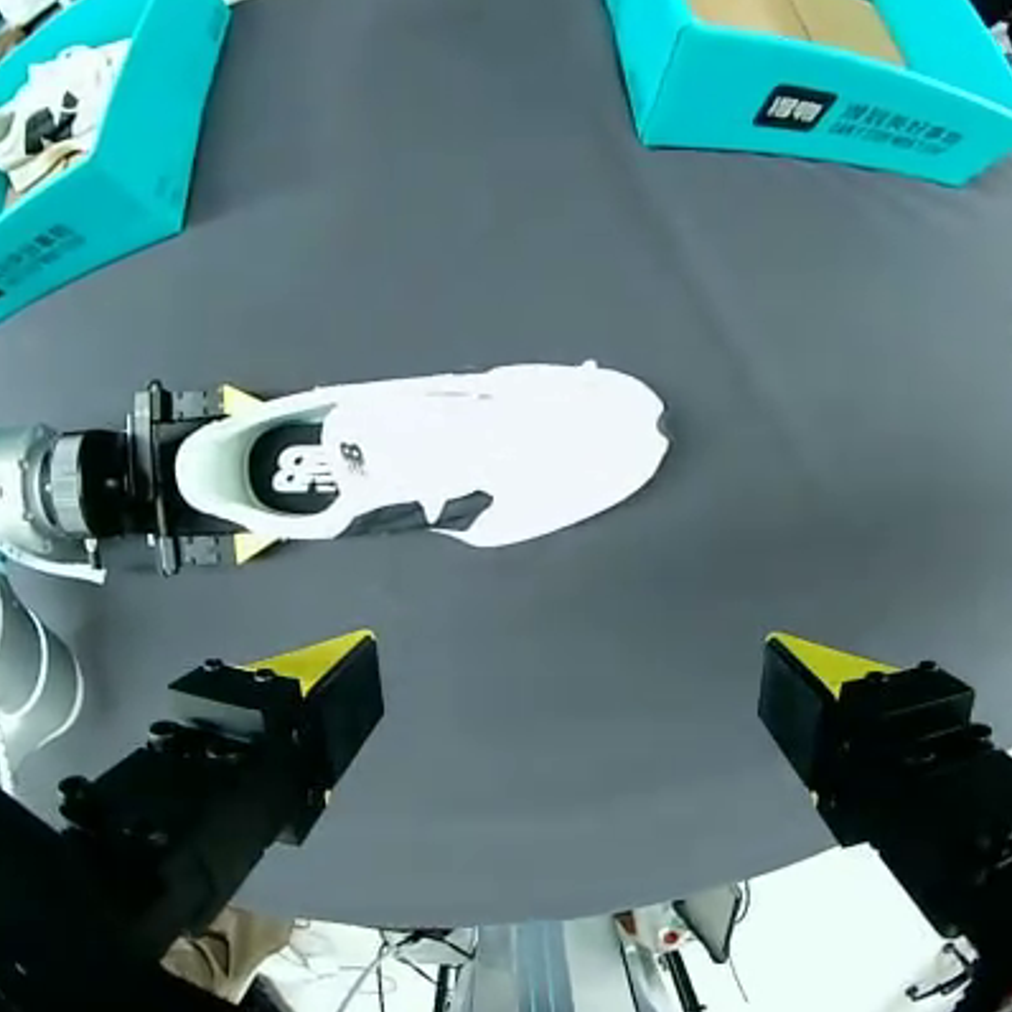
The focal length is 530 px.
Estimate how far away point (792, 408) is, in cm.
38.2
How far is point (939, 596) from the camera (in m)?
0.391
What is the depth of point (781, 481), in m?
0.379
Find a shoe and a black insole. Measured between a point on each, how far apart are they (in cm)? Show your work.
Shoe: pixel (509, 456), depth ≈ 29.3 cm
Black insole: pixel (306, 497), depth ≈ 31.0 cm
Difference in the image plane ≈ 13.8 cm
Depth difference = 31.0 - 29.3 = 1.7 cm
Straight-line distance = sqrt(difference in the image plane^2 + depth difference^2) = sqrt(13.8^2 + 1.7^2) = 13.9 cm
